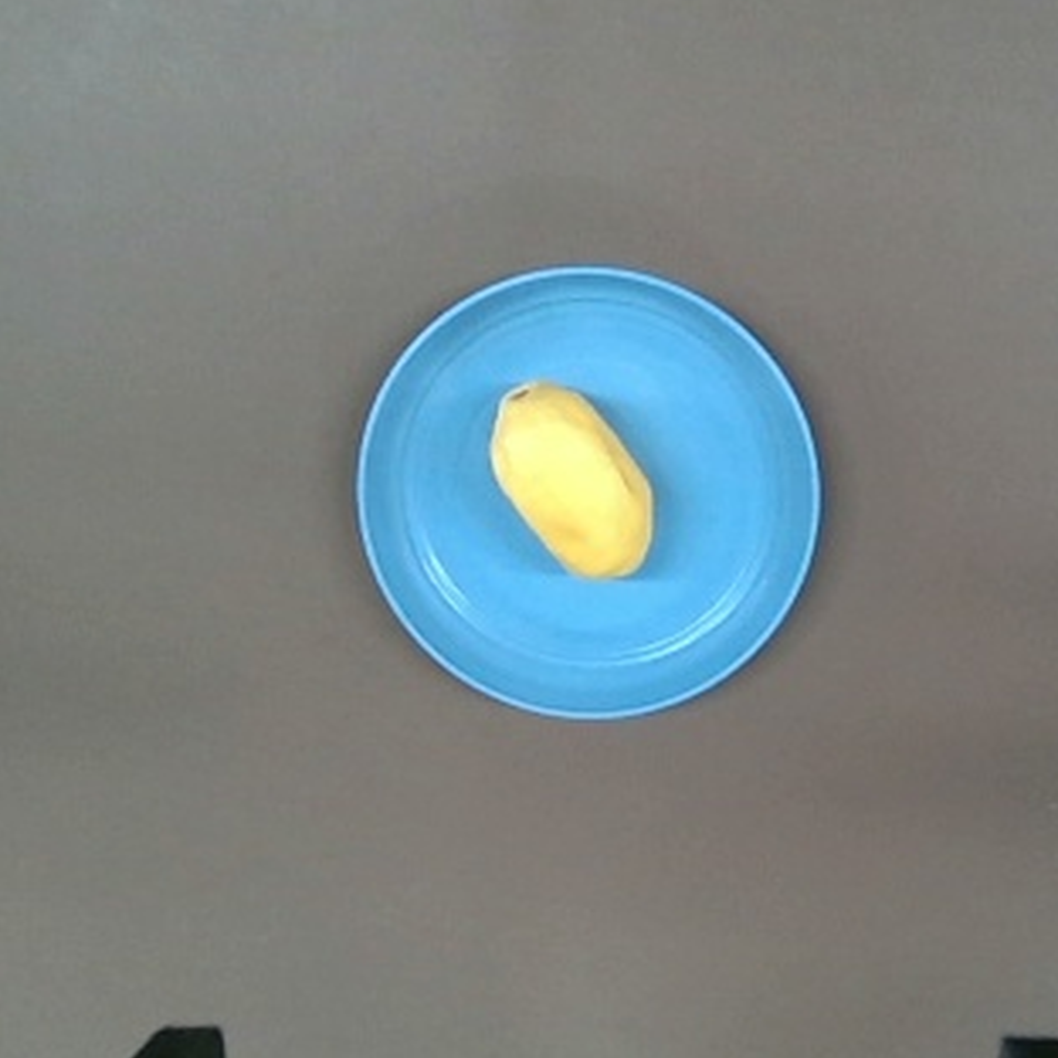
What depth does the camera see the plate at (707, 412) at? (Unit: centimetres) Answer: 57 centimetres
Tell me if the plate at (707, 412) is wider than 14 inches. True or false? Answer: False
